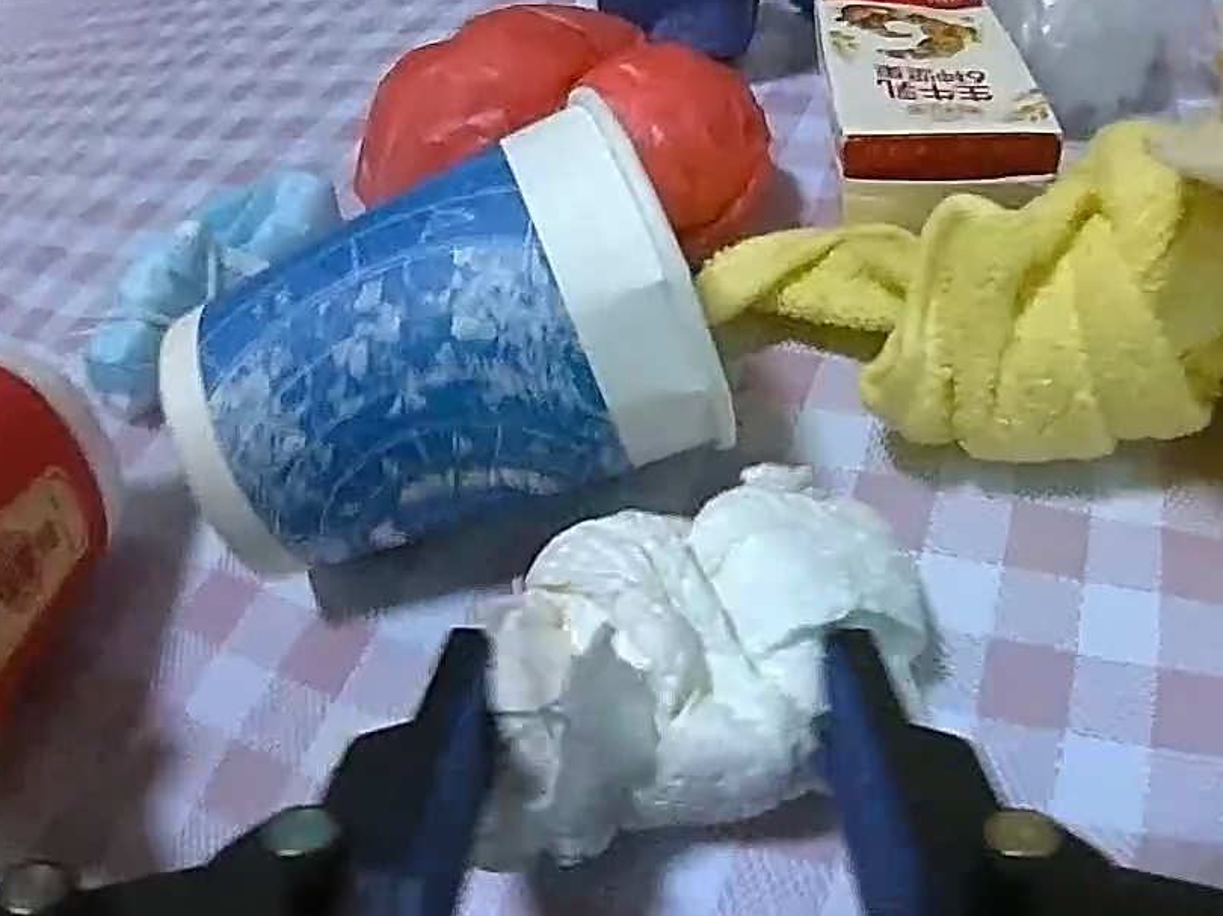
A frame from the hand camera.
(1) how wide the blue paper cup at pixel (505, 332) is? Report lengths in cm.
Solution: Something like 5.2 cm.
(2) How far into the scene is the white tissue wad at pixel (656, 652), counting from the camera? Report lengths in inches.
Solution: I'd estimate 4.5 in.
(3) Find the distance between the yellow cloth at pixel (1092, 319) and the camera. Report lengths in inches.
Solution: Its depth is about 5.2 in.
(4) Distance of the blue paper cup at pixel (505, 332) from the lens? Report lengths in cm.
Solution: Close to 13.1 cm.
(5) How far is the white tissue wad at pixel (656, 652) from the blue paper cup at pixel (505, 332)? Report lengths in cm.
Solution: Estimated: 5.0 cm.
